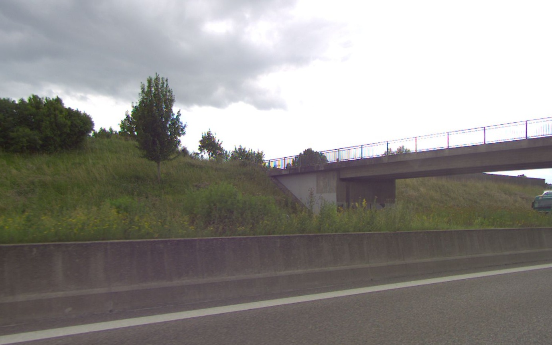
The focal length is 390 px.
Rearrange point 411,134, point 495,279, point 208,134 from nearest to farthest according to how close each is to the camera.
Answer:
point 495,279 < point 411,134 < point 208,134

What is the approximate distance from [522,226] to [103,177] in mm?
31108

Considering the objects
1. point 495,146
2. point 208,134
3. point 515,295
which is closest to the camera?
point 515,295

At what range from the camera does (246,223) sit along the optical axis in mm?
7338

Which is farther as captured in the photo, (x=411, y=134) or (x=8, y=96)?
(x=8, y=96)

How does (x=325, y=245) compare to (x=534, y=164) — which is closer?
(x=325, y=245)

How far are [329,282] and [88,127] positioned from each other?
3805 centimetres

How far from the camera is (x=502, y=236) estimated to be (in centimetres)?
1102

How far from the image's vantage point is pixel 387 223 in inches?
356

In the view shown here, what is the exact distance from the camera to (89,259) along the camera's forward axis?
506 centimetres

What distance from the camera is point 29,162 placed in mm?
32121

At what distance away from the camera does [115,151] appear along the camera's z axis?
3951 centimetres

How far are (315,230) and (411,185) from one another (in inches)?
1961

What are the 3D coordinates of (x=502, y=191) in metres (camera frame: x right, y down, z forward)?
(36.40, 3.13, 66.79)

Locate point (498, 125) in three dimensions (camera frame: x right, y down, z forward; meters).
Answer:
(14.76, -2.93, 27.81)

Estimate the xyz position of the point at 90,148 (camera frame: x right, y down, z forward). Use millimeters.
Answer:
(-18756, -2360, 38710)

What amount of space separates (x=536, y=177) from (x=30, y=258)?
94661 millimetres

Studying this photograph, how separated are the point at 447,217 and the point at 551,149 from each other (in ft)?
67.2

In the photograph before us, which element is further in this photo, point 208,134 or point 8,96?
point 208,134

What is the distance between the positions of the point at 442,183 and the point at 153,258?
6038cm

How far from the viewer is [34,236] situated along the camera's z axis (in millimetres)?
5002

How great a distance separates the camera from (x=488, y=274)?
27.8 feet

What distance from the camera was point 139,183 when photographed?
3471 centimetres
